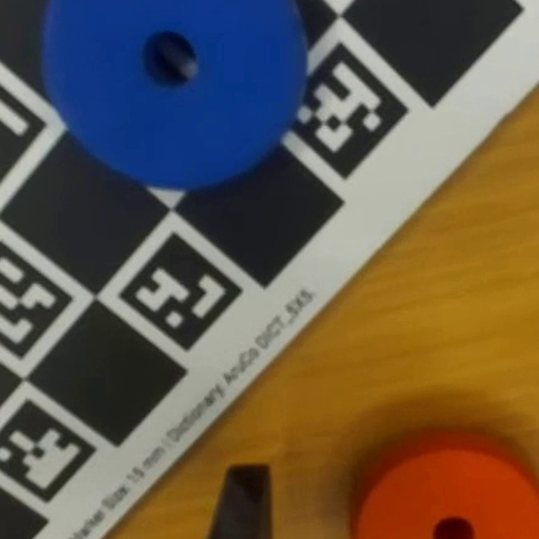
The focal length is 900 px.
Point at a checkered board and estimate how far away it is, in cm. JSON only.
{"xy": [403, 195], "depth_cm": 14.8}
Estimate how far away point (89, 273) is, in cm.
15.0
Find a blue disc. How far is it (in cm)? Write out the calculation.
Position in the image: (121, 85)
Endpoints: (42, 57), (307, 57)
Apparent span = 307 - 42 = 265 px
Actual span ≈ 3.7 cm
Depth = focal length · actual span / apparent span = 900 · 3.7 / 265 = 12.6 cm
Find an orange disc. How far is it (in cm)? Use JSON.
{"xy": [451, 524], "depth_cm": 17.2}
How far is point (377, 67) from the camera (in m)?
0.140
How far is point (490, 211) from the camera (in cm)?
15.6
